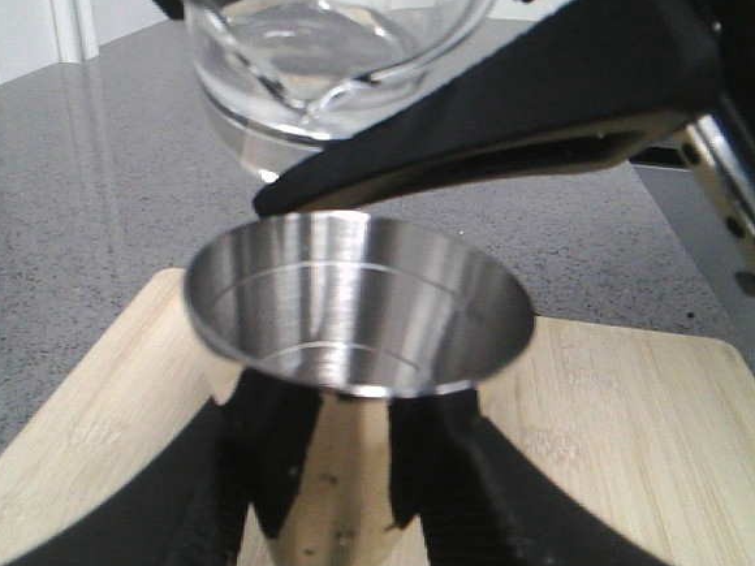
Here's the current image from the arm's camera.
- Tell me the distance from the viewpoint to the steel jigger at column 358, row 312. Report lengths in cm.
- around 11.0 centimetres
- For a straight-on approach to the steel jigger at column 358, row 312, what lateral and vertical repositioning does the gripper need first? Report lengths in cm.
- right 0.4 centimetres, up 2.1 centimetres
